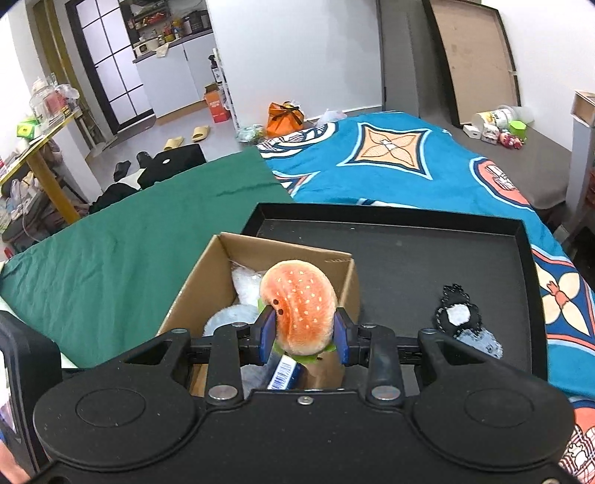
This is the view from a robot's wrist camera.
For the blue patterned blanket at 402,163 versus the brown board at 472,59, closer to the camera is the blue patterned blanket.
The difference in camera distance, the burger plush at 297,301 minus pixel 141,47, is -154.6 centimetres.
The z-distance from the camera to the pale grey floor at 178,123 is 213.2 centimetres.
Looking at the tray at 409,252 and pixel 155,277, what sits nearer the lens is the tray at 409,252.
